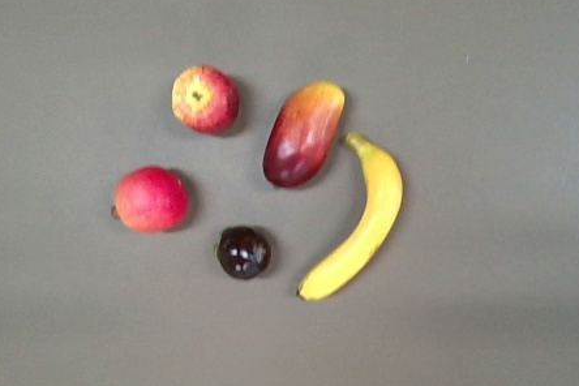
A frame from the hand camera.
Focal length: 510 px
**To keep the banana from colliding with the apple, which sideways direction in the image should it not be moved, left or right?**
left

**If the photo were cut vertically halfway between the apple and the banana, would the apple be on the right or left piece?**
left

